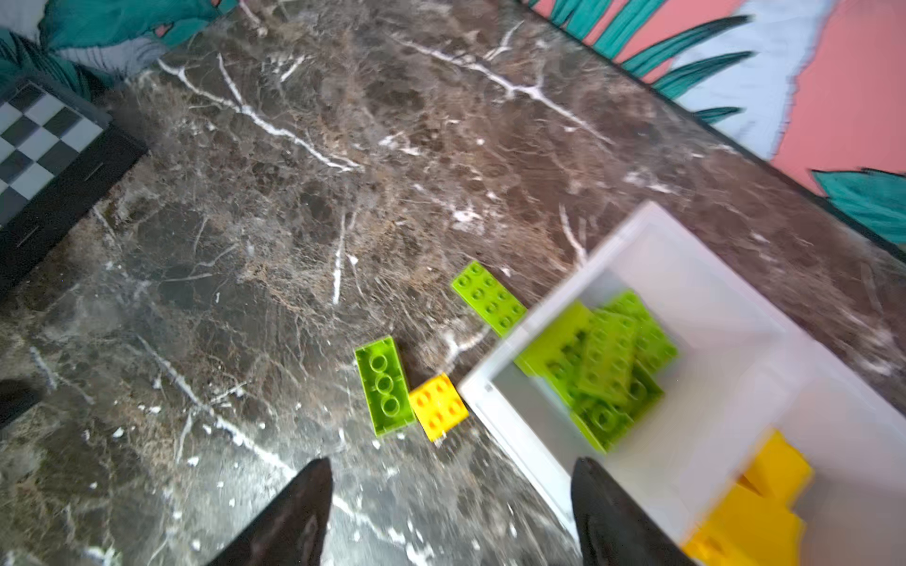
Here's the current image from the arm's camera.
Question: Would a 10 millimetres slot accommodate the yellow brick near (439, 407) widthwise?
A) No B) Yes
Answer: A) No

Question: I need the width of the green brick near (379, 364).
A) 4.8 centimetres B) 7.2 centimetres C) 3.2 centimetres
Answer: C) 3.2 centimetres

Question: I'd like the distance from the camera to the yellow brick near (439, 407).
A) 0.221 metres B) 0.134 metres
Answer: A) 0.221 metres

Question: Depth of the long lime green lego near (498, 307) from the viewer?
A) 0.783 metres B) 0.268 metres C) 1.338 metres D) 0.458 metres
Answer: B) 0.268 metres

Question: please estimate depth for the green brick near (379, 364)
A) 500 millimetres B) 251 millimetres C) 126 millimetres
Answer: B) 251 millimetres

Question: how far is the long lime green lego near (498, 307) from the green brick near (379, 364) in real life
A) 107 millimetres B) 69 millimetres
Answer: A) 107 millimetres

